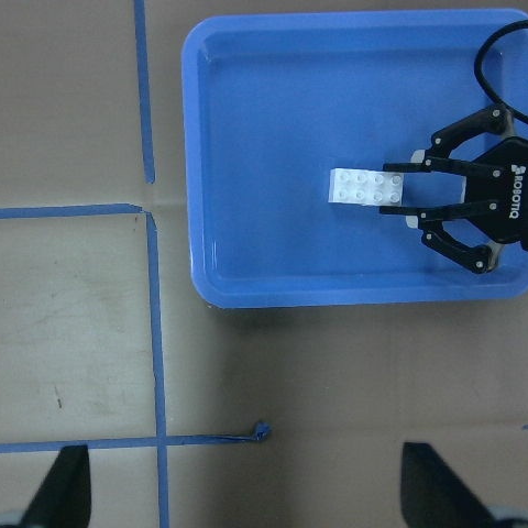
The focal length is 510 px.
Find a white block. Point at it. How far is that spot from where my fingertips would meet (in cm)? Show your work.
Where the fingertips would meet: pixel (248, 449), depth ≈ 16.0 cm
White block: pixel (353, 186), depth ≈ 48.1 cm
Ahead = object depth − fingertip depth = 48.1 − 16.0 = 32.1 cm
Right of the fingertips ≈ 12.4 cm
Down from the fingertips ≈ -13.3 cm
Distance = √(ahead² + right² + down²) = √(32.1² + 12.4² + (-13.3)²) = 36.9 cm
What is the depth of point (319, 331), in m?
0.514
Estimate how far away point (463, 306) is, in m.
0.513
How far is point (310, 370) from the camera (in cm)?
51.7
